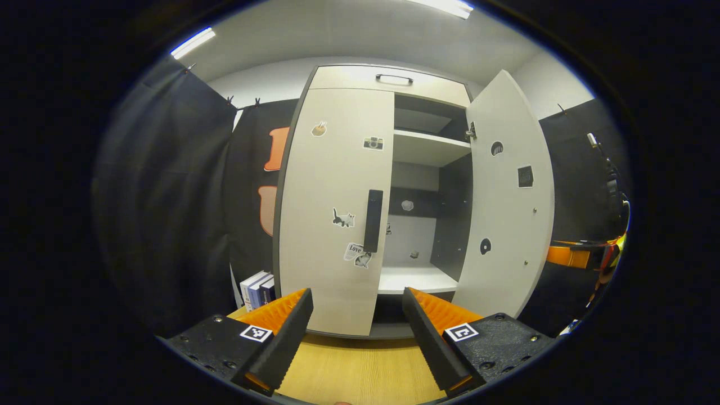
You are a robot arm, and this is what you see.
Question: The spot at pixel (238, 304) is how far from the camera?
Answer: 892mm.

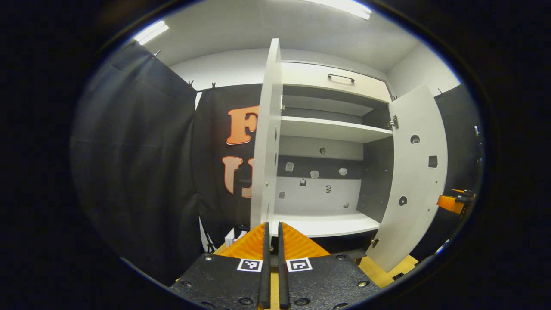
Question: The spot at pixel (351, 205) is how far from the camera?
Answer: 626mm.

